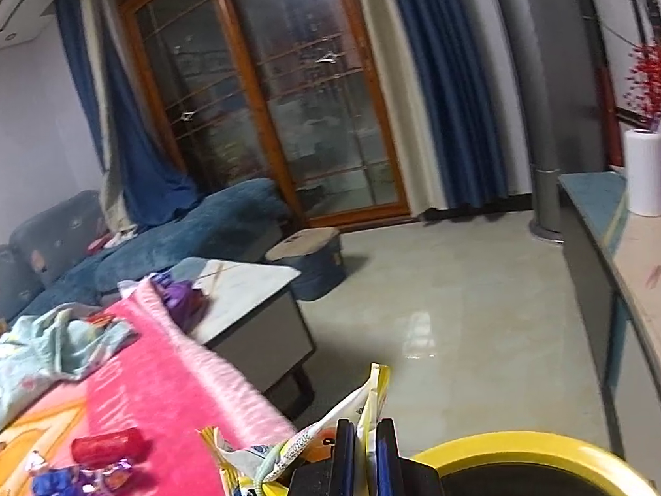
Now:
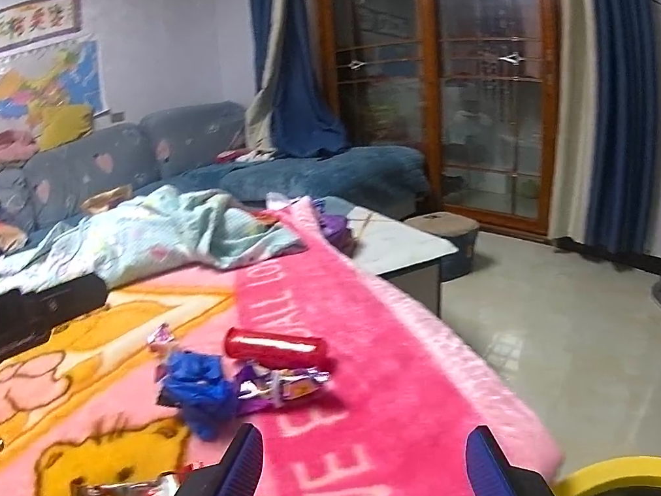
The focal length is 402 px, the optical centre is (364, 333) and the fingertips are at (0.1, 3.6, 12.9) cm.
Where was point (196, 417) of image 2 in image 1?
out of view
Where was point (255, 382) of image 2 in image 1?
[90, 482]
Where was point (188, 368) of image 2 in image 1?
[43, 487]
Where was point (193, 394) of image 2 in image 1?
out of view
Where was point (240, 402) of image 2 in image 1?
out of view
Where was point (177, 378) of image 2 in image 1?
out of view
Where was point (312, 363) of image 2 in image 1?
[129, 452]
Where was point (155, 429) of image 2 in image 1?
out of view
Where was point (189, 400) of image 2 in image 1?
out of view
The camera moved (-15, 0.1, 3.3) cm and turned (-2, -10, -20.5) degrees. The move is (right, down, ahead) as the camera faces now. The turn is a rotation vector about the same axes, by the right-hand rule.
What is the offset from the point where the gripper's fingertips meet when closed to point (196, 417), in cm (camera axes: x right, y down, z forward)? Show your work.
Match in image 1: out of view, so can't triangulate
Depth ≈ 28.5 cm
Right of the camera ≈ -12.9 cm
Down from the camera ≈ 6.4 cm
Offset = (right, down, depth) - fingertips = (-12.9, 6.4, 28.5) - (0.1, 3.6, 12.9) = (-13.0, 2.8, 15.6) cm
Between the fingers? no
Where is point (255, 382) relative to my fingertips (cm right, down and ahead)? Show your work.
Match in image 1: (90, 482)
Lens distortion: too large to triangulate
Depth ≈ 30.4 cm
Right of the camera ≈ -8.5 cm
Down from the camera ≈ 3.8 cm
Offset = (right, down, depth) - fingertips = (-8.5, 3.8, 30.4) - (0.1, 3.6, 12.9) = (-8.6, 0.2, 17.5) cm
Between the fingers? no
